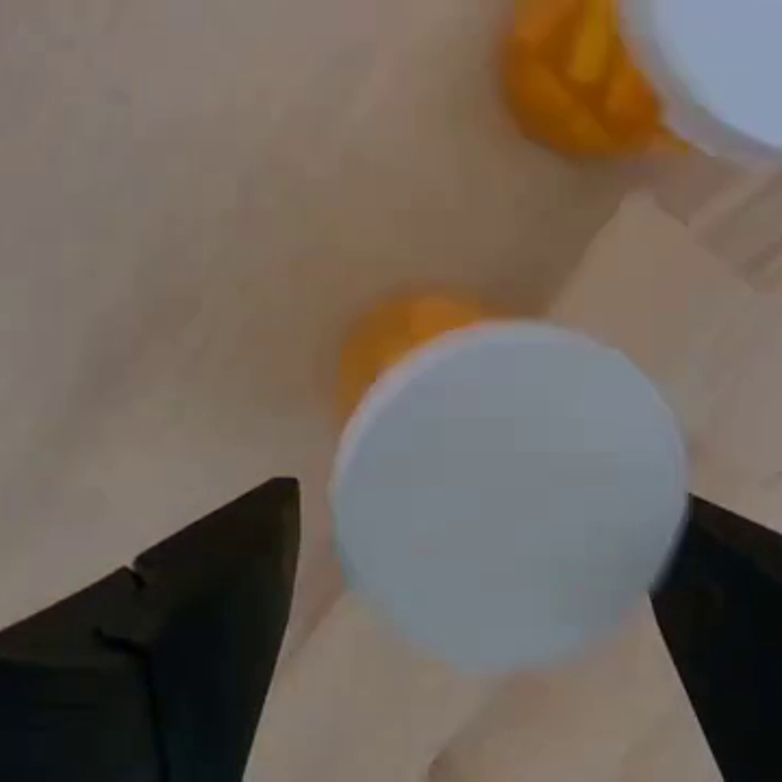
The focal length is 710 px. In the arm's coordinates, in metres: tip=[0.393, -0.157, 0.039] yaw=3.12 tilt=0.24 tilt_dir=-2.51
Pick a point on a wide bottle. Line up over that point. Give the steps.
Wide bottle: pixel (509, 489)
Where the gripper would land: (481, 520)
Gap right in the picture ≈ -0.005 m, ignoring height (the point only appears right of the landing spot because of the viewpoint)
Gap up in the picture ≈ 0.015 m
Picture right, in the arm's axes = (cos(yaw), sin(yaw)) = (cos(3.12), sin(3.12)) = (-1.000, 0.022)
Picture up, in the arm's axes = (-sin(yaw), cos(yaw)) = (-0.022, -1.000)
Move = gap right · picture right + gap up · picture up = -0.005 · (-1.000, 0.022) + 0.015 · (-0.022, -1.000) = (0.005, -0.015) m
Target = tip + move = (0.393, -0.157) + (0.005, -0.015) = (0.398, -0.172) m
Distance to move = √(0.005² + (-0.015)²) = 0.016 m
Already lined up (within 0.02 m)? 0.016 < 0.02, so yes
